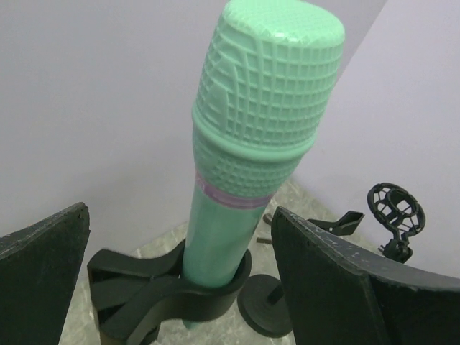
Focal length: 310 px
The microphone at (272,60) is offset from the black stand fitting at (141,294), in the camera's directions, by 1.9 in to the right, 3.7 in up and 3.2 in back.
Camera depth of the black round-based metal stand at (261,305) relative to the black stand fitting at (141,294): farther.
From the camera's view, relative to the black stand fitting at (141,294), the black round-based metal stand at (261,305) is on the right.
Toward the microphone at (272,60), the black round-based metal stand at (261,305) must move in the image in this vertical direction: up.
